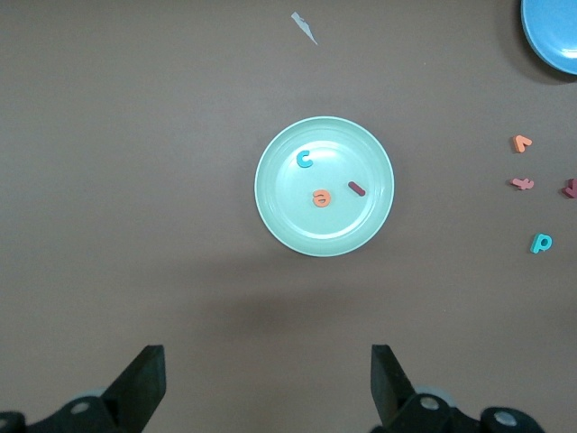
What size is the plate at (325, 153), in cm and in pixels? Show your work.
Real size ≈ 19.7 cm
Opposite edges: (324, 116), (324, 256)
Size in the image = 256 - 116 = 140 px
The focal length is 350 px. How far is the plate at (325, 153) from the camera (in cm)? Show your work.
Depth = focal length · real size / size in the image = 350 · 19.7 / 140 = 49.2 cm
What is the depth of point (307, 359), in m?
0.54
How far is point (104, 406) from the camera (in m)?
0.10
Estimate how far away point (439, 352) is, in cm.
55.2
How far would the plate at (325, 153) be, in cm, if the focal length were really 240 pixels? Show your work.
Depth = focal length · real size / size in the image = 240 · 19.7 / 140 = 33.8 cm
